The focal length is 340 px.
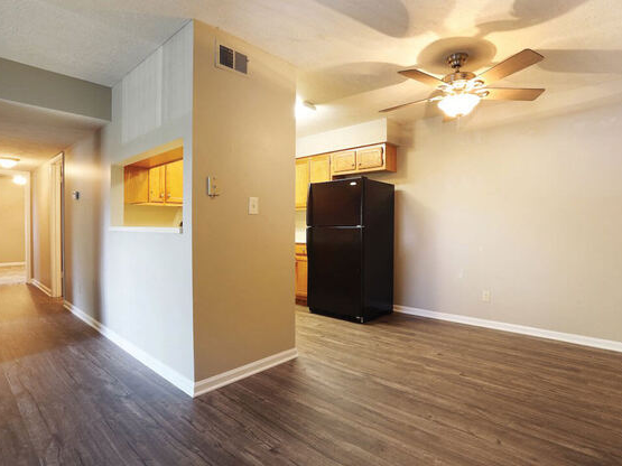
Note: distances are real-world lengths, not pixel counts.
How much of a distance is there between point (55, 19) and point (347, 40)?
1.90 m

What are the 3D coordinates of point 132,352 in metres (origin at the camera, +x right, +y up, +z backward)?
(-1.51, -1.01, -2.93)

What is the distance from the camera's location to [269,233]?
272cm

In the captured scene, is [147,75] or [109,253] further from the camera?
[109,253]

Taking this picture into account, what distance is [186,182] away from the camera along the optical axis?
2233mm

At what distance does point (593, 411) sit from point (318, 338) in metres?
2.11

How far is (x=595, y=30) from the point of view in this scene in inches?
89.2

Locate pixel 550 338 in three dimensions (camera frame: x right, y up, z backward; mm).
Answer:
(2382, -1051, -3391)

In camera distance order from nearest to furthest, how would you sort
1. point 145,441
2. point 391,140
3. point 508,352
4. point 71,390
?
point 145,441, point 71,390, point 508,352, point 391,140

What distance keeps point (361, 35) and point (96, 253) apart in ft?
11.0

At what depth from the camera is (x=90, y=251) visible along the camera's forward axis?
3.86 m

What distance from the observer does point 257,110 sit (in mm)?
2583

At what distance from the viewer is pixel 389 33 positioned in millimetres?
2322

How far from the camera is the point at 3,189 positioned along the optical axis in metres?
8.74

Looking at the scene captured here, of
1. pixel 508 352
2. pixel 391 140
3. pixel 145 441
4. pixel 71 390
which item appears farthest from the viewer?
pixel 391 140

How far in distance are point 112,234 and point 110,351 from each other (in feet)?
3.51

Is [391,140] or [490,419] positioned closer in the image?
[490,419]

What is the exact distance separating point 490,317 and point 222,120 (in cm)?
342

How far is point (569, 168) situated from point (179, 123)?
3539 mm

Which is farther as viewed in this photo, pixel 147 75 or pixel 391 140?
pixel 391 140

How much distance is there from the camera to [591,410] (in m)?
2.07

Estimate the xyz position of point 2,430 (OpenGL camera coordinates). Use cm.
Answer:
(-166, -107, -187)

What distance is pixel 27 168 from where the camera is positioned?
6.32m
